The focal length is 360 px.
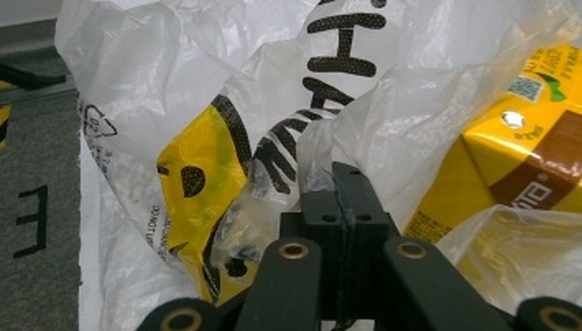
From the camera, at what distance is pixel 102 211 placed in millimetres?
184

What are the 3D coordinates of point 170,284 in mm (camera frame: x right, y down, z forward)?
(-56, 55, 163)

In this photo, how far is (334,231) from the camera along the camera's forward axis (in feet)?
0.261

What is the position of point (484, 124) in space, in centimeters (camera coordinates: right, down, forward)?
(5.0, -1.1, 9.2)

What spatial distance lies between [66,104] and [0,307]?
2.101 ft

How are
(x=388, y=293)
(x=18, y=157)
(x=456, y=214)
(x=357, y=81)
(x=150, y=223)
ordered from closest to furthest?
1. (x=388, y=293)
2. (x=456, y=214)
3. (x=357, y=81)
4. (x=150, y=223)
5. (x=18, y=157)

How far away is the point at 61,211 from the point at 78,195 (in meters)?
0.056

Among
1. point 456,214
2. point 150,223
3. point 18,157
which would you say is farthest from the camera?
point 18,157

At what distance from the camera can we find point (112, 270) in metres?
0.167

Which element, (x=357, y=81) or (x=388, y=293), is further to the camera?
(x=357, y=81)

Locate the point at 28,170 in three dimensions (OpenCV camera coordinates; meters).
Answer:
(-0.728, 0.014, 0.981)

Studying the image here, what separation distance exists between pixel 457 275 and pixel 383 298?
0.65 inches

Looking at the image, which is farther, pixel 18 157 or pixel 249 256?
pixel 18 157

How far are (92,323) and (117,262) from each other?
2.8 centimetres

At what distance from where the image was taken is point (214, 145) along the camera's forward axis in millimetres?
99

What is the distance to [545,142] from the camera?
0.289ft

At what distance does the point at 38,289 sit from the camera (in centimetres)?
78.4

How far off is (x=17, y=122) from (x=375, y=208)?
133.5 cm

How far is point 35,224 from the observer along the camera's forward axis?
879 mm

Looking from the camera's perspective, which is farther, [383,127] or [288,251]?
[383,127]

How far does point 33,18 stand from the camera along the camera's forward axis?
48.67 inches

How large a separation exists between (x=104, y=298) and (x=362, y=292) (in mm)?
138

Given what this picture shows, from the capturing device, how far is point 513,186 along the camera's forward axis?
92 millimetres
